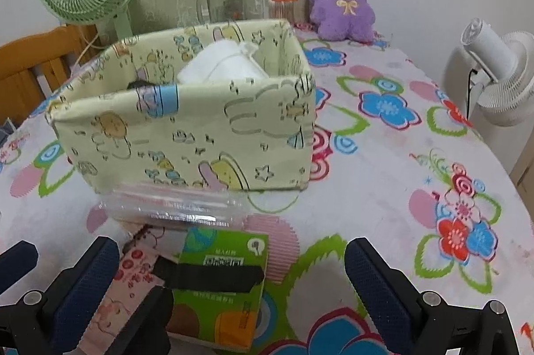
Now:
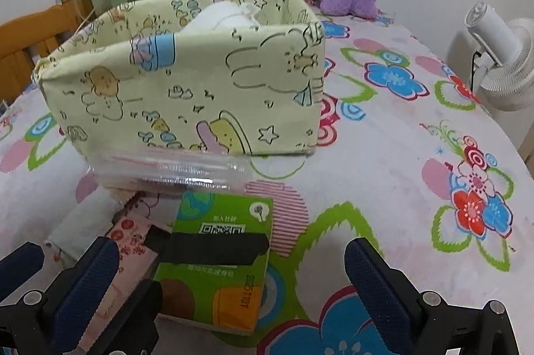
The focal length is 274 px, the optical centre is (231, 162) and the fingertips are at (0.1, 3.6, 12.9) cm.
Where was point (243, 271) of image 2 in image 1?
[241, 298]
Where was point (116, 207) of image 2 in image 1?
[126, 238]
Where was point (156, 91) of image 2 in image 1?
[161, 135]
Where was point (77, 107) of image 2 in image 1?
[88, 145]
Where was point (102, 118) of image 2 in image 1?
[111, 156]
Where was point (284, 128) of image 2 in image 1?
[278, 167]
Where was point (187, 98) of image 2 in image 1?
[190, 142]
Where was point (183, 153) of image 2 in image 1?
[187, 191]
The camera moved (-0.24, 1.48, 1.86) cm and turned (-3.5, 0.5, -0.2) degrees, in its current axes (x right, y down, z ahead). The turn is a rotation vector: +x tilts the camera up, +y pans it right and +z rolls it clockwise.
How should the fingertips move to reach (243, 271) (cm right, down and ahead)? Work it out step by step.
Same point in image 1: (241, 298)
Lens distortion: too large to triangulate
Estimated depth ≈ 12.0 cm
Right of the camera ≈ 0.5 cm
Down from the camera ≈ 5.1 cm
Offset = (right, down, depth) − fingertips = (0.5, 5.1, 12.0) − (0.1, 3.6, 12.9) = (0.4, 1.5, -0.9) cm
Between the fingers? maybe
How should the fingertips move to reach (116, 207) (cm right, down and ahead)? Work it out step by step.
Same point in image 1: (126, 238)
Lens distortion: too large to triangulate
Estimated depth ≈ 17.4 cm
Right of the camera ≈ -7.8 cm
Down from the camera ≈ 3.1 cm
Offset = (right, down, depth) − fingertips = (-7.8, 3.1, 17.4) − (0.1, 3.6, 12.9) = (-7.9, -0.5, 4.5) cm
Between the fingers? no
